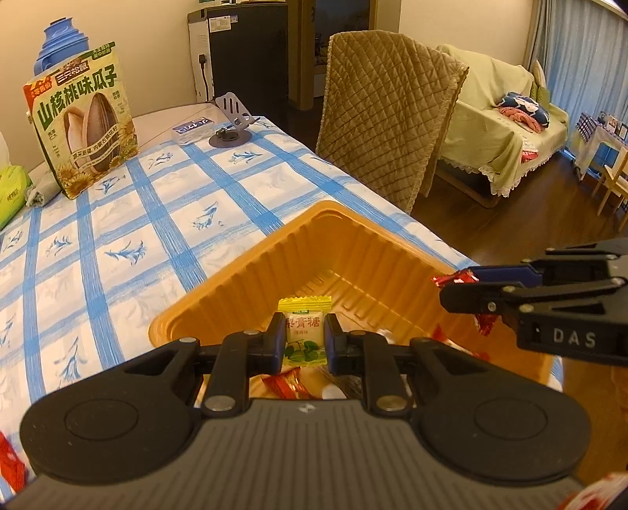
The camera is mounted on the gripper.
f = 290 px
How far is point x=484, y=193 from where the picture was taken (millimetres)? Its depth is about 1617mm.
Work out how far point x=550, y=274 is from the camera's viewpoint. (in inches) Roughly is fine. Depth: 5in.
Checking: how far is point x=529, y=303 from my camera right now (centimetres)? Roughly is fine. About 11cm.
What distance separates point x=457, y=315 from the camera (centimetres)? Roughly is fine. 24cm or so.
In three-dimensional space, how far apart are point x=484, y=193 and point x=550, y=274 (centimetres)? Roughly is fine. Somewhere around 182cm.
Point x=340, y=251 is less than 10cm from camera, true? nope
